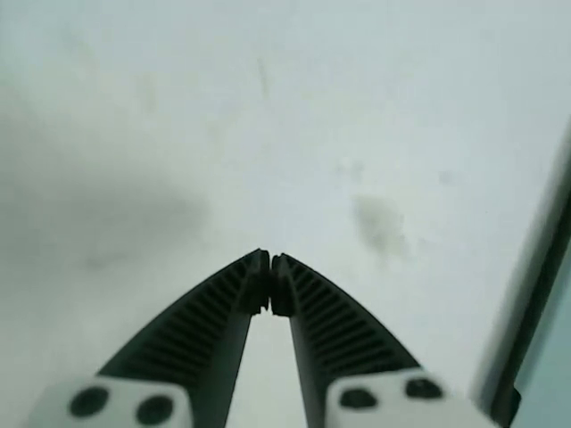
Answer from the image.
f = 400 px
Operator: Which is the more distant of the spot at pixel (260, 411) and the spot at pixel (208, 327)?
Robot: The spot at pixel (260, 411)
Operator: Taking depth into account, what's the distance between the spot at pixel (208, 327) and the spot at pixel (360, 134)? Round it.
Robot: Roughly 11 centimetres
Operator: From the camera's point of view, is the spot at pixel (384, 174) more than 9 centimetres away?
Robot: Yes
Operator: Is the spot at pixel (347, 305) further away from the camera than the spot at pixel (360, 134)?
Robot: No
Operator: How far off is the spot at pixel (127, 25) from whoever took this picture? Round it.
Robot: Roughly 14 centimetres
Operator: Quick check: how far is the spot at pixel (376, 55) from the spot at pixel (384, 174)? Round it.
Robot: Roughly 5 centimetres
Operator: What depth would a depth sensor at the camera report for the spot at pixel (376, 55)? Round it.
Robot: Roughly 17 centimetres
